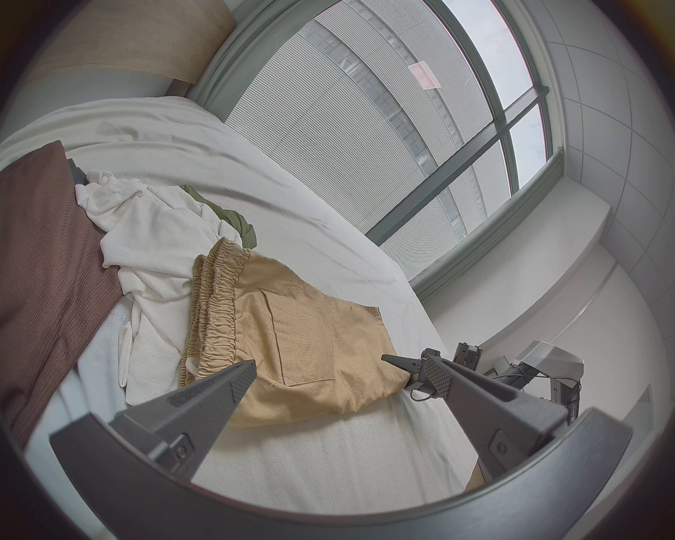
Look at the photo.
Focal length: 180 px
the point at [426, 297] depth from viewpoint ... 77.4 in.
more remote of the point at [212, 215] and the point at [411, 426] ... The point at [411, 426].
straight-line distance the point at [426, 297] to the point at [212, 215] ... 85.1 in.
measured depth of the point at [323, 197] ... 47.5 in.
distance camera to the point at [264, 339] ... 6.5 in.
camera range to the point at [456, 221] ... 57.9 in.
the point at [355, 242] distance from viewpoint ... 36.6 in.
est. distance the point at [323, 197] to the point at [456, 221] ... 48.4 in.
